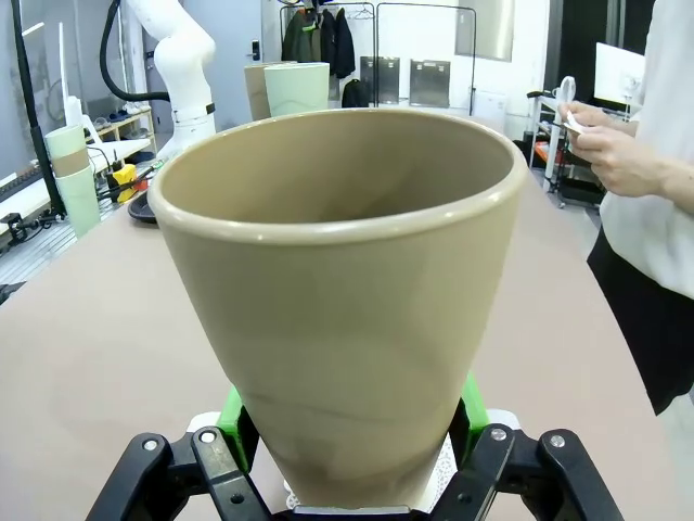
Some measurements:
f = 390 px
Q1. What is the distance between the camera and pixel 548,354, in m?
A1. 0.255 m

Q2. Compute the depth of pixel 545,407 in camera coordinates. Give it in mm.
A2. 217 mm

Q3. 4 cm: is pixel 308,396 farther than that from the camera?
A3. yes

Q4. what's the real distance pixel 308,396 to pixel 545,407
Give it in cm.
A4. 20.3 cm

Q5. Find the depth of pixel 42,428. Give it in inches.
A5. 7.6 in

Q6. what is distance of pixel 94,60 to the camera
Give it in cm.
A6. 256.6 cm

